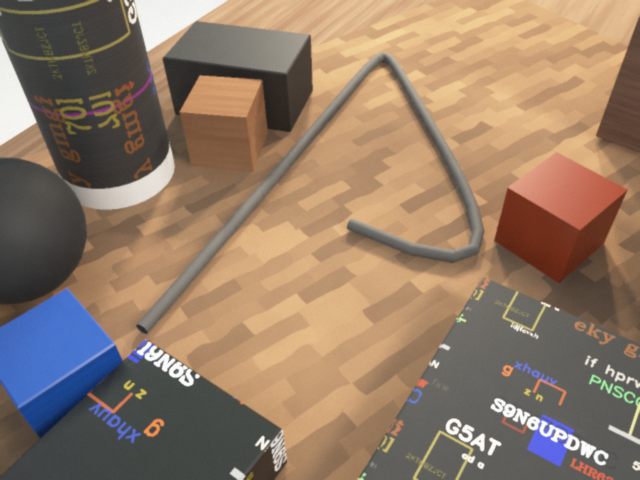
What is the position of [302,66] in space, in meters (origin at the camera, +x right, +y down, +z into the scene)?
(-0.011, -0.107, 0.382)

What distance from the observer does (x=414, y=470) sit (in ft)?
0.697

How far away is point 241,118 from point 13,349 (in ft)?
0.541

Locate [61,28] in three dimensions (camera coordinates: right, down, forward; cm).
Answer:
(-11.1, -9.1, 26.5)

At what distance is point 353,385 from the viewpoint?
26.0 cm

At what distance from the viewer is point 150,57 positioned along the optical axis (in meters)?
0.457

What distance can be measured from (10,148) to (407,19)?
30.3 centimetres

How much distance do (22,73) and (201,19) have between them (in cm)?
23.8

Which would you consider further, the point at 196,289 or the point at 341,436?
the point at 196,289

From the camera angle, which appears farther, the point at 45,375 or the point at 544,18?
the point at 544,18

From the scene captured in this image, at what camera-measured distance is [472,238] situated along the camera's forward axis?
0.309 m

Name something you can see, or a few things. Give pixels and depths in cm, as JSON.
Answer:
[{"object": "block", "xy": [225, 122], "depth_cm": 33.7}]

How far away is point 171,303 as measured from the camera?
0.288 m

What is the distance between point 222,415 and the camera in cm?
22.0

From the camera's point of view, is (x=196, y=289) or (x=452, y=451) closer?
(x=452, y=451)

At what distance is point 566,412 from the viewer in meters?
0.226

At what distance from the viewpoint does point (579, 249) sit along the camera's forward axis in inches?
11.28

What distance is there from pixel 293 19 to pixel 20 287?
0.321m
